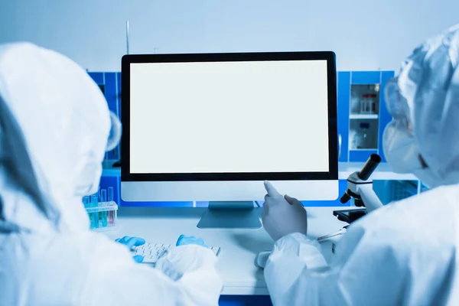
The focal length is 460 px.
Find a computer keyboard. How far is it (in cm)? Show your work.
Location: (158, 251)
Endpoints: (132, 252), (219, 249)
Apparent size = sqrt((219 - 132)**2 + (252 - 249)**2) = 87 px
Actual size ~ 21.5 cm
Distance = focal length * actual size / apparent size = 460 * 21.5 / 87 = 113.7 cm
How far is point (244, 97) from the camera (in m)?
1.36
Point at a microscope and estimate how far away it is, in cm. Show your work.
Location: (360, 192)
Endpoints: (349, 222), (375, 154)
Apparent size = sqrt((375 - 349)**2 + (222 - 154)**2) = 73 px
Actual size ~ 20.5 cm
Distance = focal length * actual size / apparent size = 460 * 20.5 / 73 = 129.2 cm
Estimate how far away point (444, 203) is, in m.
0.85
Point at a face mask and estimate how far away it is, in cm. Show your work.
Location: (406, 154)
Endpoints: (385, 127), (432, 187)
Apparent size = sqrt((432 - 385)**2 + (187 - 127)**2) = 76 px
Actual size ~ 17.7 cm
Distance = focal length * actual size / apparent size = 460 * 17.7 / 76 = 107.1 cm
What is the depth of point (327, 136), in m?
1.34
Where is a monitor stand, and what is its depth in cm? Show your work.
Location: (230, 216)
Endpoints: (201, 217), (259, 215)
Apparent size = sqrt((259 - 201)**2 + (217 - 215)**2) = 58 px
Actual size ~ 18.4 cm
Distance = focal length * actual size / apparent size = 460 * 18.4 / 58 = 145.9 cm
